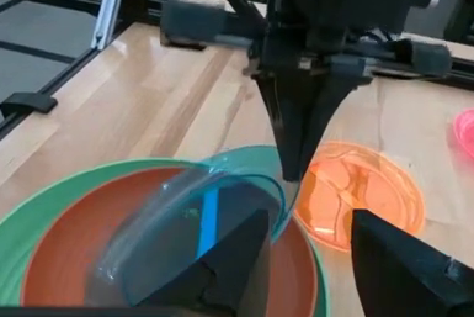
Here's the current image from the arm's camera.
The axial distance from the jaws to the small orange plate at pixel column 358, row 199 is 0.291m.
In this image, the small orange plate at pixel column 358, row 199 sits on the gripper's right.
